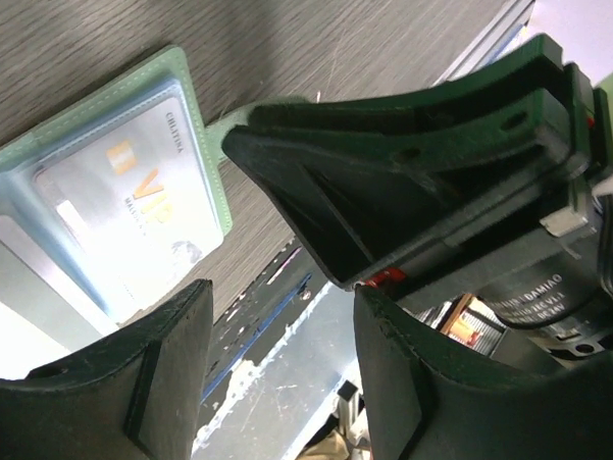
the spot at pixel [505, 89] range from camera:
0.152 m.
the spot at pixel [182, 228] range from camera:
0.193 m.
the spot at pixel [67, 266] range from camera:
0.150 m.
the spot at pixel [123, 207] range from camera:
0.159 m.
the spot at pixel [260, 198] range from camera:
0.254 m.
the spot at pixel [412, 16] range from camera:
0.291 m.
